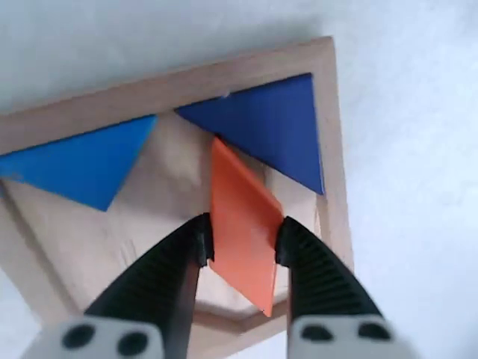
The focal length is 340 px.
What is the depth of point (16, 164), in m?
0.103
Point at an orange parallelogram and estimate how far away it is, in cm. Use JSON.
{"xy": [239, 188], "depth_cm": 12.1}
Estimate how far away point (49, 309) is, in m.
0.124
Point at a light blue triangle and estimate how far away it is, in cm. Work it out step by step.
Position in the image: (83, 160)
Opposite edges: (75, 135), (94, 208)
Size in pixels = sqrt((94 - 75)**2 + (208 - 135)**2) = 75 px
Real size ~ 2.5 cm
Depth = focal length * real size / size in pixels = 340 * 2.5 / 75 = 11.3 cm
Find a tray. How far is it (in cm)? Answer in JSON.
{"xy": [225, 75], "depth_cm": 11.2}
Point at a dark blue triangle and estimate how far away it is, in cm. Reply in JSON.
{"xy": [269, 127], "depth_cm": 12.1}
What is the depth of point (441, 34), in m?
0.139
